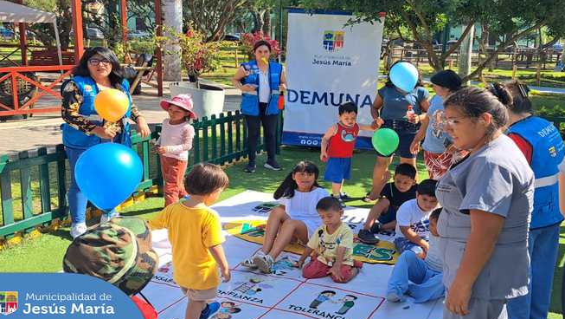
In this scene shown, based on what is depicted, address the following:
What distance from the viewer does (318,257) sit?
4409 mm

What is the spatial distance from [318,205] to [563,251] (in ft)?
7.92

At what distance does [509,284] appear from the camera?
2329 millimetres

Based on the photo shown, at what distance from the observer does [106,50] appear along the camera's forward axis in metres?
4.97

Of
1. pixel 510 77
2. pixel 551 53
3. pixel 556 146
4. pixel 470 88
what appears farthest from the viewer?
pixel 551 53

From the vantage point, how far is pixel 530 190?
2.30 m

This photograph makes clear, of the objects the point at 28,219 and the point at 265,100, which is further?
the point at 265,100

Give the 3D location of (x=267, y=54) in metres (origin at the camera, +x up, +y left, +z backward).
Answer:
(1.39, 0.20, -7.31)

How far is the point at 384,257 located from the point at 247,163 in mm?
3874

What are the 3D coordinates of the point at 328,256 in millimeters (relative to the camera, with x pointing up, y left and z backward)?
(-761, -362, -4353)

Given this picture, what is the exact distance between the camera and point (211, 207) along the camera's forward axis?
20.4 feet

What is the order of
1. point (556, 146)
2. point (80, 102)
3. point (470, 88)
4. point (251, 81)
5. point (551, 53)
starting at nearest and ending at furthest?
point (470, 88) → point (556, 146) → point (80, 102) → point (251, 81) → point (551, 53)

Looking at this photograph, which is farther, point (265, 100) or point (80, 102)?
point (265, 100)

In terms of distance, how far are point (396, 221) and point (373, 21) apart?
4083 mm

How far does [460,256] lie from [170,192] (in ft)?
12.3

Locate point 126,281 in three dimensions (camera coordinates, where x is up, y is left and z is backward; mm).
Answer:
(-501, 641, -2283)

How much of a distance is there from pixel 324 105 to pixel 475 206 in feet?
21.4

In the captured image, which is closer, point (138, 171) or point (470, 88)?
point (470, 88)

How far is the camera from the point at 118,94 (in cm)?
465

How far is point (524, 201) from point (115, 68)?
12.8ft

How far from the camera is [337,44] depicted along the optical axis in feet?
27.8

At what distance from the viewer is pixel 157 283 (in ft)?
13.8

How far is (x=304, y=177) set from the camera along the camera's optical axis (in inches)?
189
